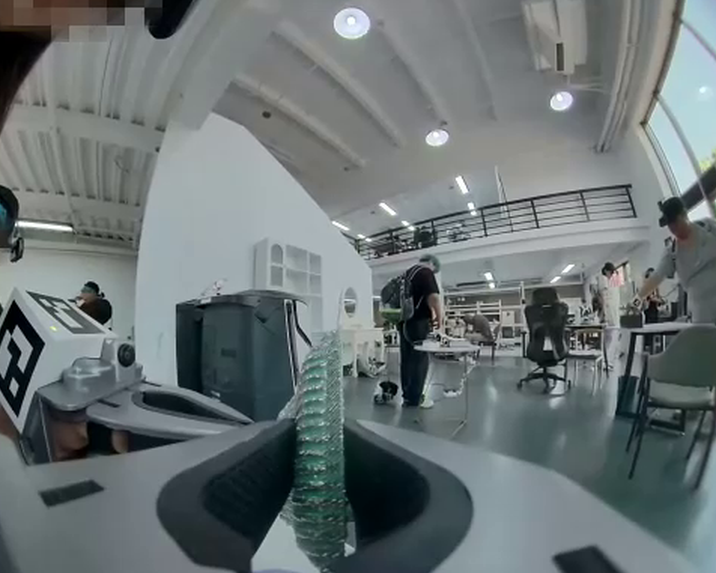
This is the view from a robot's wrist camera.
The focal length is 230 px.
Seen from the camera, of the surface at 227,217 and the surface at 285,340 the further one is the surface at 227,217.
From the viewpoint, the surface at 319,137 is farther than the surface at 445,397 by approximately 3.0 m.
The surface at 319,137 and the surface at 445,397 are 6.1 m apart.
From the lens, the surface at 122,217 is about 2.0 m away.
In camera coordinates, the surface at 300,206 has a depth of 3.3 m.
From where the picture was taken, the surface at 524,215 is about 4.7 m away.
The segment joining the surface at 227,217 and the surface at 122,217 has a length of 1.7 m.
